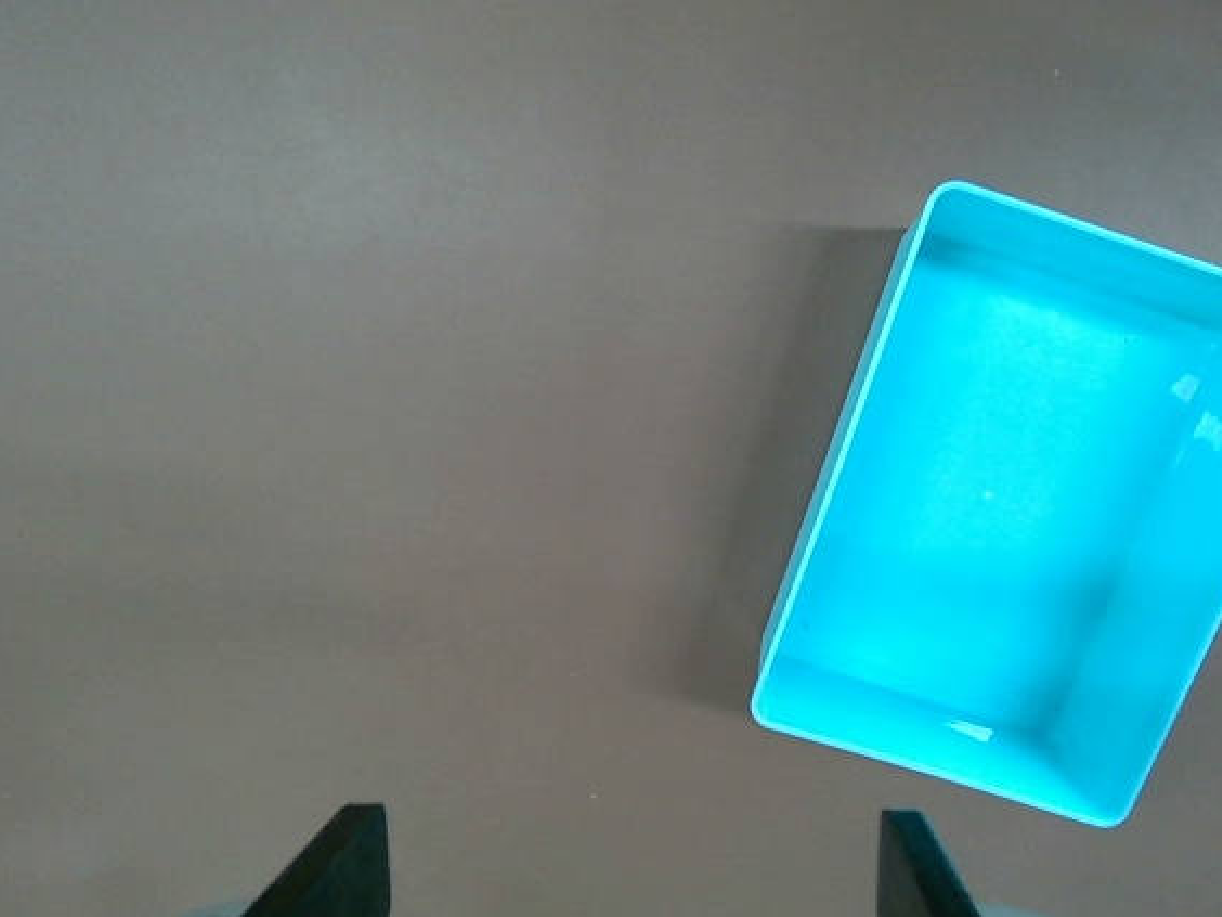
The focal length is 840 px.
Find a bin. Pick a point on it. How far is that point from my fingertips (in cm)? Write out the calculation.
Where the fingertips would meet: pixel (641, 829), depth ≈ 16.4 cm
Bin: pixel (1051, 501), depth ≈ 56.8 cm
Ahead = object depth − fingertip depth = 56.8 − 16.4 = 40.4 cm
Right of the fingertips ≈ 25.2 cm
Down from the fingertips ≈ -7.5 cm
Straight-line distance = √(ahead² + right² + down²) = √(40.4² + 25.2² + (-7.5)²) = 48.2 cm
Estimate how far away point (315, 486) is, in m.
0.584
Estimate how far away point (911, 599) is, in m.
0.587
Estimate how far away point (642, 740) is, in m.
0.618
